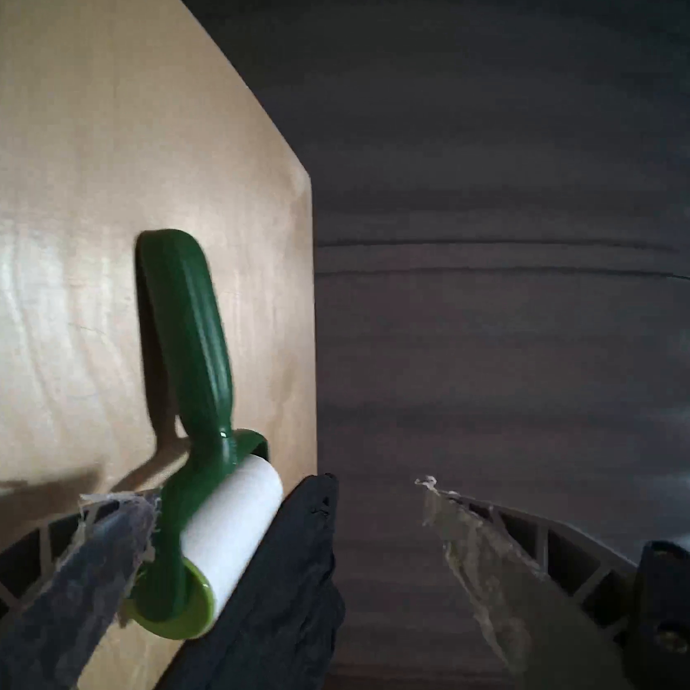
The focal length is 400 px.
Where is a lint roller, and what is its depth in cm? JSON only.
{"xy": [221, 500], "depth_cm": 17.2}
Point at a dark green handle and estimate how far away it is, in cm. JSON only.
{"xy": [169, 259], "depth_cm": 16.0}
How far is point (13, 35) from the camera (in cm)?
8.7
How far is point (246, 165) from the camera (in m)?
0.291
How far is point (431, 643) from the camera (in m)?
1.355
